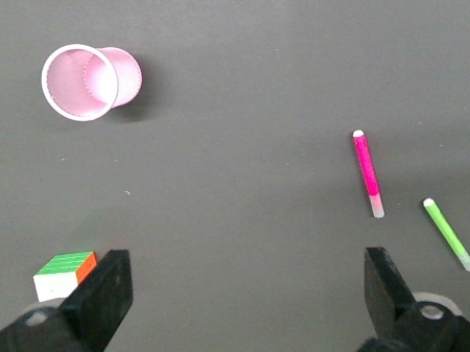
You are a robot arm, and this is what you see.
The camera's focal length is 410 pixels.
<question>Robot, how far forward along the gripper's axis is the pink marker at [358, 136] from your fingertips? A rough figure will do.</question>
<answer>Approximately 41 cm.</answer>
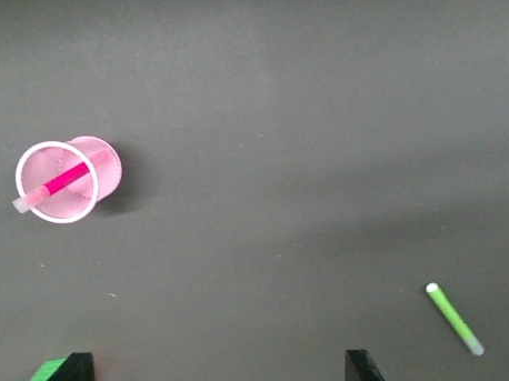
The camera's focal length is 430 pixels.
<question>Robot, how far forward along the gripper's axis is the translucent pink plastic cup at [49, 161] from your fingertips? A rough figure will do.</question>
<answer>Approximately 34 cm.</answer>
